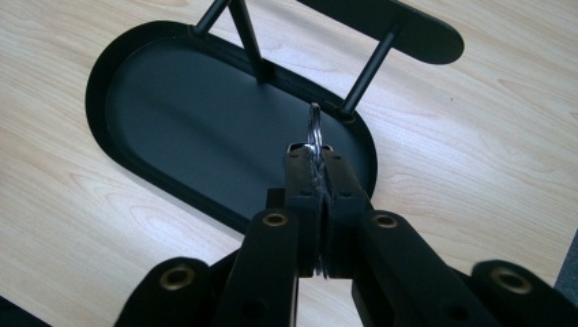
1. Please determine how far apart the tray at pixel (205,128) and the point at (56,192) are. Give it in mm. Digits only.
173
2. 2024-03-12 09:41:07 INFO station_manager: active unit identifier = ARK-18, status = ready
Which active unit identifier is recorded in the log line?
ARK-18
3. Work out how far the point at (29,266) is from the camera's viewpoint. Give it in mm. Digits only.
304
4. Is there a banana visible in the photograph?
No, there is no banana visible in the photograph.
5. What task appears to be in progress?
Moving a metal ring to or from a tray
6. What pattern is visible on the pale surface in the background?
Wood grain
